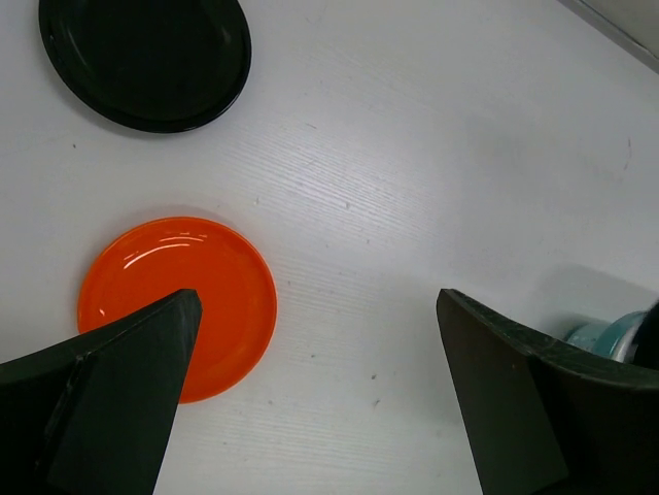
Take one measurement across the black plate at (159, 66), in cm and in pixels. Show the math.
Real size ≈ 14.2 cm
Opposite edges: (55, 66), (249, 66)
Apparent size = 249 − 55 = 194 px
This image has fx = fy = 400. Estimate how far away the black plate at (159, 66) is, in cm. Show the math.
Depth = focal length × real size ÷ apparent size = 400 × 14.2 ÷ 194 = 29.3 cm
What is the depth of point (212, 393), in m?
0.340
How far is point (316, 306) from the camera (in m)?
0.383
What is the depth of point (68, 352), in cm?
8.7
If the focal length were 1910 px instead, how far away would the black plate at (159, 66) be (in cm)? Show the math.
Depth = focal length × real size ÷ apparent size = 1910 × 14.2 ÷ 194 = 139.8 cm
